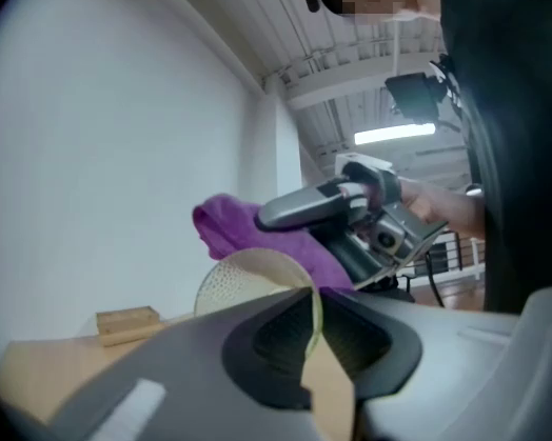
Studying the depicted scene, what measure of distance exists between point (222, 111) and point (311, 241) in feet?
4.040

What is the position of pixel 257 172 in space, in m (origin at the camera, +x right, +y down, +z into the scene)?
(-0.144, -0.361, 1.171)

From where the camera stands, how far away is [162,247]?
0.627 meters

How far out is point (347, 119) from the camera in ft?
6.334

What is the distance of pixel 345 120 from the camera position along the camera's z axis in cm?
195.3

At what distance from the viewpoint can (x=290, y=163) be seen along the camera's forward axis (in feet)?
4.259

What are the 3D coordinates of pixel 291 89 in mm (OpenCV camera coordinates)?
(109, -1425, 1421)

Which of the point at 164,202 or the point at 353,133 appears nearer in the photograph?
the point at 164,202

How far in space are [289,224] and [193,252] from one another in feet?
2.543

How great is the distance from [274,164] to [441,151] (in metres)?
3.345

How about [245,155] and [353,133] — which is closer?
[245,155]

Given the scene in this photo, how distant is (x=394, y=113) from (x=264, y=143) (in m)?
2.077

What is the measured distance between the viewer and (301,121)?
2041mm

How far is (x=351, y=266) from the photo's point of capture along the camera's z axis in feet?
0.383

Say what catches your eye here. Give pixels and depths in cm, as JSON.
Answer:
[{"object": "pale speckled ceramic mug", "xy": [243, 282], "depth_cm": 13.1}]

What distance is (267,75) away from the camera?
1342 millimetres

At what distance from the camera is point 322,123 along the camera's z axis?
206.2 centimetres

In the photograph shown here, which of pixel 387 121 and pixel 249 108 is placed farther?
pixel 387 121
